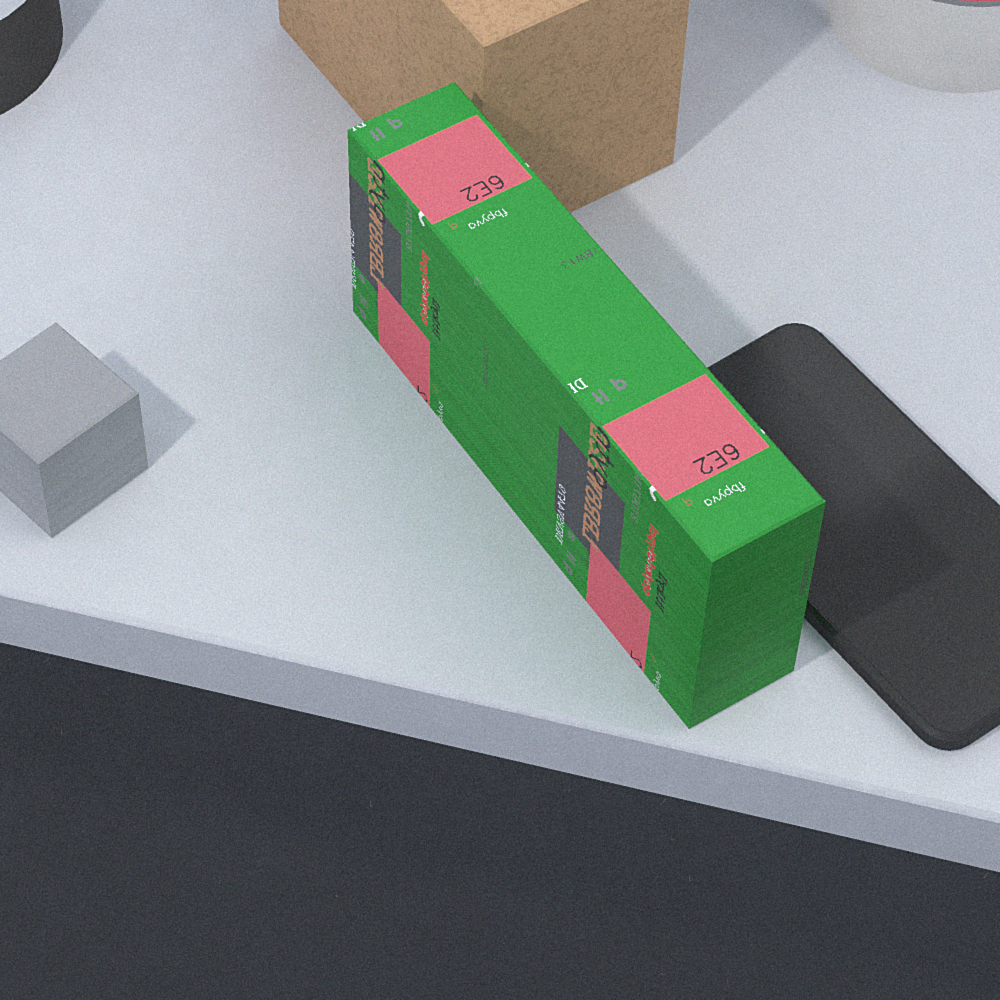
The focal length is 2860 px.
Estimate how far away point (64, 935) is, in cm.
151.2
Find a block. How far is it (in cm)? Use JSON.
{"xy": [65, 430], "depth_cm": 83.2}
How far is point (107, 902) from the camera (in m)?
1.525
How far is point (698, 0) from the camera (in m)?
0.999
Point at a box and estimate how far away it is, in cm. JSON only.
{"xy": [581, 405], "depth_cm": 78.3}
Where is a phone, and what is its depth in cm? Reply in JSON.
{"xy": [885, 535], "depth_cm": 85.2}
